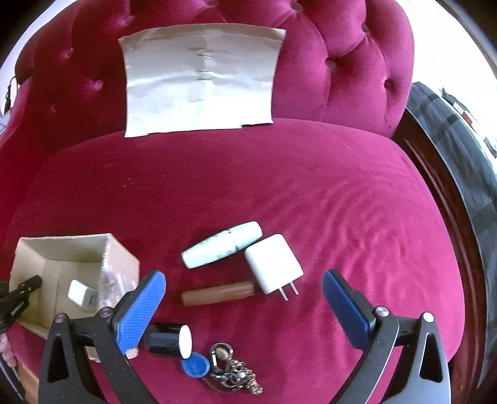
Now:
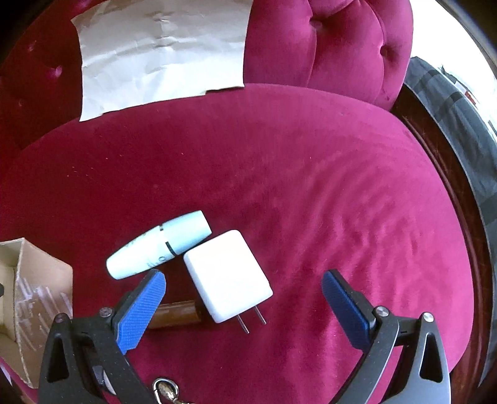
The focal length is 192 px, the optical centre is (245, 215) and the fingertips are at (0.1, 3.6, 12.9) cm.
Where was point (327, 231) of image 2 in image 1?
[336, 237]
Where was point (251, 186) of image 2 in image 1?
[285, 206]
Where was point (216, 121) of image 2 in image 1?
[255, 153]
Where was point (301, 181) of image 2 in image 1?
[318, 203]
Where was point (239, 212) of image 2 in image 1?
[277, 222]
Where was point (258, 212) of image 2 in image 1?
[290, 223]
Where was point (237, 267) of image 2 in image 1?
[282, 256]
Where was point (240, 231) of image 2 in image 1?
[281, 234]
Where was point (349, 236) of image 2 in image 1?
[350, 241]
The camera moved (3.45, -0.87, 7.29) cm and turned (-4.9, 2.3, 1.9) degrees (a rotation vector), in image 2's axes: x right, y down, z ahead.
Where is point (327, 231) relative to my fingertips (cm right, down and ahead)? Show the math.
Same point in image 1: (336, 237)
Lens distortion: too large to triangulate
Depth ≈ 15.7 cm
Right of the camera ≈ 7.2 cm
Down from the camera ≈ 1.4 cm
Offset = (right, down, depth) - fingertips = (7.2, 1.4, 15.7) - (0.1, 3.6, 12.9) = (7.1, -2.2, 2.8) cm
If I closed now, would that point be between the fingertips? no
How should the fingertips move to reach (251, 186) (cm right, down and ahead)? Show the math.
Same point in image 1: (285, 206)
Lens distortion: small
With the camera's turn undone = (285, 206) rotated by (4.9, -2.3, -1.9) degrees = (277, 188)
Parallax in x = 277 - 251 = 26 px
Pixels from centre = 277 - 245 = 32 px
Depth = (focal length × move right - pixels from centre × move ahead) / parallax = (192 × 3.45 - 32 × 7.29) / 26 = (662.4 - 233.28) / 26 = 429.12 / 26 = 16.5 cm
Right of the camera = (x - centre x) × depth / focal length = (251 - 245) × 16.5 / 192 = 0.5 cm
Down from the camera = (y - centre y) × depth / focal length = (186 - 215) × 16.5 / 192 = -2.5 cm
Offset = (right, down, depth) - fingertips = (0.5, -2.5, 16.5) - (0.1, 3.6, 12.9) = (0.4, -6.1, 3.6) cm
If I closed now, would that point be between the fingertips? no
